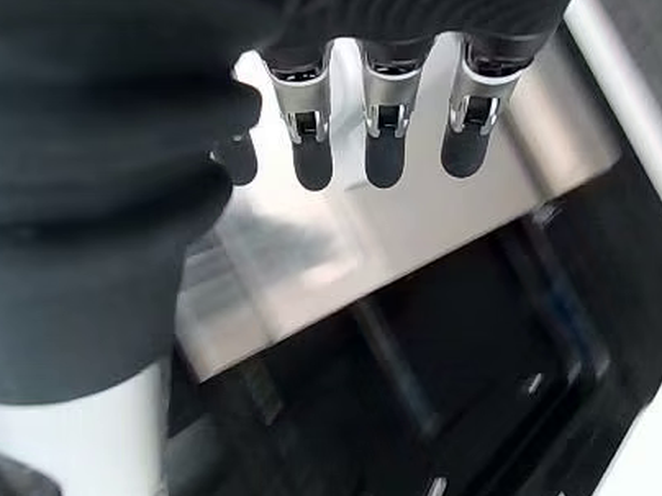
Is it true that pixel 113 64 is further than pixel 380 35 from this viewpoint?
No

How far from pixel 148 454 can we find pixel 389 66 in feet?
0.33

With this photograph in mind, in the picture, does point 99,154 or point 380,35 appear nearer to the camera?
point 99,154

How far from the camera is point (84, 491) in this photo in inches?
2.87

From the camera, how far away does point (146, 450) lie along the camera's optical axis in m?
0.08

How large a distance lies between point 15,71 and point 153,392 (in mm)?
48

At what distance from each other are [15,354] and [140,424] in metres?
0.02

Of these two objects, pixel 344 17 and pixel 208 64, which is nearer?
pixel 208 64

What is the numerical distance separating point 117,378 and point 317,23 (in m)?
0.06

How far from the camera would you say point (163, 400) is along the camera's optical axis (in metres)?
0.08

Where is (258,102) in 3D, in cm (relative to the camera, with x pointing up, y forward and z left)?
(1.9, 6.8, 1.0)

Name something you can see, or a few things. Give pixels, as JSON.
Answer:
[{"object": "silver inner panel", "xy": [372, 244]}]

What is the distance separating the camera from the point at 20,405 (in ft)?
0.21

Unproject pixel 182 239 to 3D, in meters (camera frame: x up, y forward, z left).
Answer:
(0.001, 0.062, 0.018)

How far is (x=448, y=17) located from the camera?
79 millimetres

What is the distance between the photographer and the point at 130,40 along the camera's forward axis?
0.152 feet

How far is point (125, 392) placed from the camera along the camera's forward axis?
6.9cm

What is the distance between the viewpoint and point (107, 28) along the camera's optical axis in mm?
44
